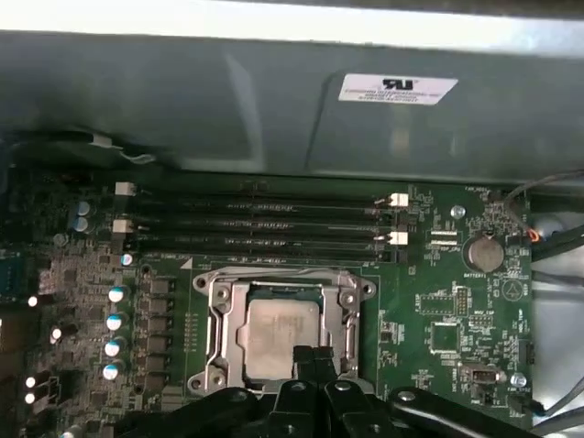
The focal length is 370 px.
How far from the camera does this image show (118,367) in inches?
7.58

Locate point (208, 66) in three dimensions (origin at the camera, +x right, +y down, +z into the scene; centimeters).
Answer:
(-2.2, -4.0, 9.5)

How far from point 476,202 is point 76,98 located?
0.674 feet

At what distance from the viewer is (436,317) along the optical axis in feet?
0.678

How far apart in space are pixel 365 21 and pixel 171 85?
66 millimetres

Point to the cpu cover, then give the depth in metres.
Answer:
(220,316), 0.199 metres

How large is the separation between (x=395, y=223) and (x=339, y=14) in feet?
0.480

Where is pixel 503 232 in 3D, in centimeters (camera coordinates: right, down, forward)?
(12.4, 0.8, 21.3)

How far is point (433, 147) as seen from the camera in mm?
155

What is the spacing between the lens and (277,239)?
0.678ft

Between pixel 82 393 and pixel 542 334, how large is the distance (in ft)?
0.891

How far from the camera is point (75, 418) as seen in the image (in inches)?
7.72

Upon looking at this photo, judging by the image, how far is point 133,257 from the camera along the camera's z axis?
0.667ft

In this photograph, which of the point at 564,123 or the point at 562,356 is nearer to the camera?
the point at 564,123

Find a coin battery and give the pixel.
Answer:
[483, 253]

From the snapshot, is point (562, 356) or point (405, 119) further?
point (562, 356)

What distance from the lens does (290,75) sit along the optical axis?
9.8cm

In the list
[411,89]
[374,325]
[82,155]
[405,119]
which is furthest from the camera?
[374,325]

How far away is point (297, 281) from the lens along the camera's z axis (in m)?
0.204
